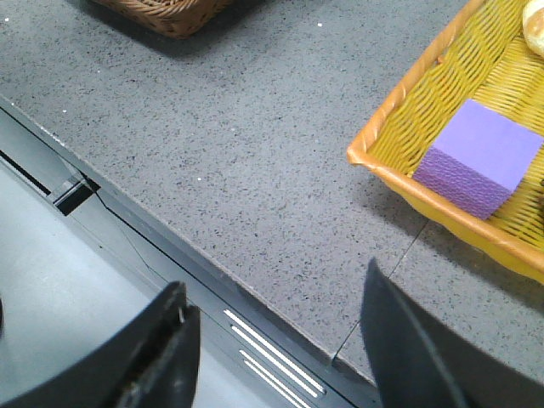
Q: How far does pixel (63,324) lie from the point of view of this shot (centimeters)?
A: 118.7 centimetres
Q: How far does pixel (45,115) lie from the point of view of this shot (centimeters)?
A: 41.5 centimetres
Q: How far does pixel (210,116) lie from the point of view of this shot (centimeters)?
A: 40.9 centimetres
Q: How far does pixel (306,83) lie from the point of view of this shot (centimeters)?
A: 43.0 centimetres
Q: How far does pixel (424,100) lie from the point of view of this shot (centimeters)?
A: 34.9 centimetres
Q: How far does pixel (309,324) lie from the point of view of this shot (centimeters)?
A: 30.0 centimetres
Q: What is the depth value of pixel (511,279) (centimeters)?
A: 31.4 centimetres
